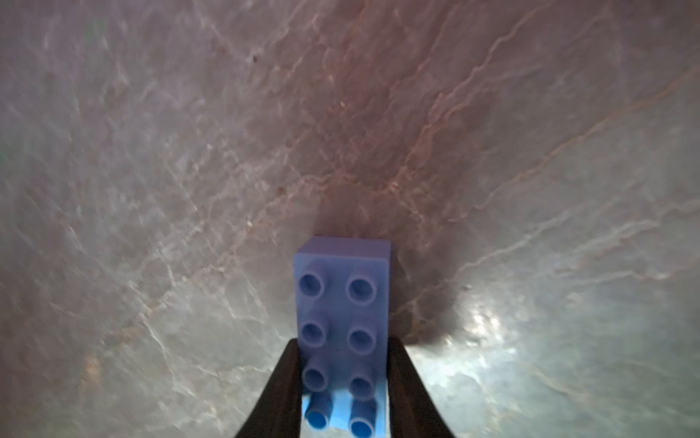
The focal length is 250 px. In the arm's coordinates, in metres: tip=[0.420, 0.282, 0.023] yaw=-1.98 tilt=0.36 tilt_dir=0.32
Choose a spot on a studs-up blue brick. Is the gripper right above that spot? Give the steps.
Studs-up blue brick: at (341, 268)
Where the gripper would land: (347, 354)
Offset right in the image ≈ 0.001 m
Offset up in the image ≈ 0.036 m
Image right, in the arm's axes = (cos(yaw), sin(yaw)) = (cos(-1.98), sin(-1.98)) = (-0.398, -0.917)
Image up, in the arm's axes = (-sin(yaw), cos(yaw)) = (0.917, -0.398)
Move = offset right × image right + offset up × image up = 0.001 × (-0.398, -0.917) + 0.036 × (0.917, -0.398) = (0.033, -0.015) m
Goal = tip + move = (0.420, 0.282) + (0.033, -0.015) = (0.453, 0.267) m
Length of the move = √(0.033² + (-0.015)²) = 0.036 m
Lined up (within 0.02 m)? 0.036 ≥ 0.02, so no
